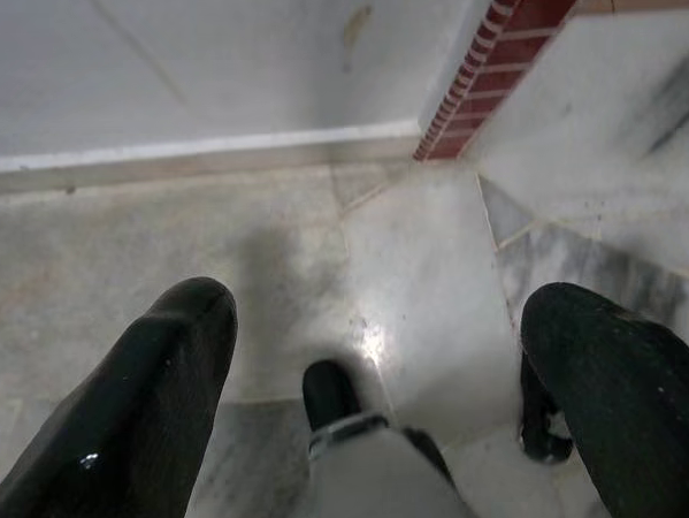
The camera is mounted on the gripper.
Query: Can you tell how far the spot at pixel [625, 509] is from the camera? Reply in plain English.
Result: The camera is separated from the spot at pixel [625, 509] by 6.8 centimetres.
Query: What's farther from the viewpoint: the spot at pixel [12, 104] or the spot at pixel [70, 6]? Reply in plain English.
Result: Of the pair the spot at pixel [12, 104] and the spot at pixel [70, 6], the one farther out is the spot at pixel [12, 104].
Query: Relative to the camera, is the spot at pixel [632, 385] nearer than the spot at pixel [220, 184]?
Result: Yes
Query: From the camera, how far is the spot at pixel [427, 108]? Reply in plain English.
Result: The distance between the lens and the spot at pixel [427, 108] is 54.4 centimetres.
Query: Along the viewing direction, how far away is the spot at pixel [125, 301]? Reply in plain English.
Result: The image puts the spot at pixel [125, 301] at a depth of 65.9 centimetres.
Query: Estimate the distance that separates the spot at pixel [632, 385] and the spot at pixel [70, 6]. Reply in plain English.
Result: Going straight from the spot at pixel [632, 385] to the spot at pixel [70, 6] covers 39.9 centimetres.
